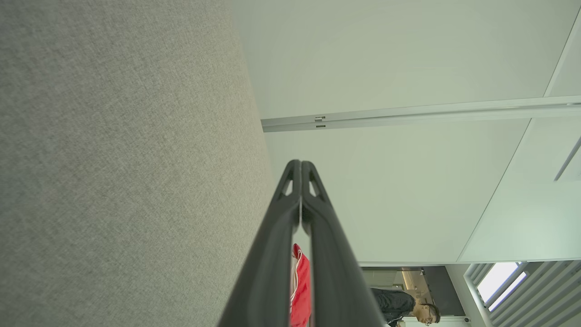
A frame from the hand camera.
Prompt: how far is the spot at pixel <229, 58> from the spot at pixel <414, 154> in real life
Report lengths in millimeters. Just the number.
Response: 773

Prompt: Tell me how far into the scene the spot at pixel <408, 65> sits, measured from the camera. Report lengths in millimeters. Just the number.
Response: 644

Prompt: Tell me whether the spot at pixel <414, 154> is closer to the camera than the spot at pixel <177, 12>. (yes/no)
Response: no

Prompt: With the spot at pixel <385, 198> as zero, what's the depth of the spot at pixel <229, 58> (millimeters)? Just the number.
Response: -674

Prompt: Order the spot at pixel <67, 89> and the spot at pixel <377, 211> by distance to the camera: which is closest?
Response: spot at pixel <67, 89>

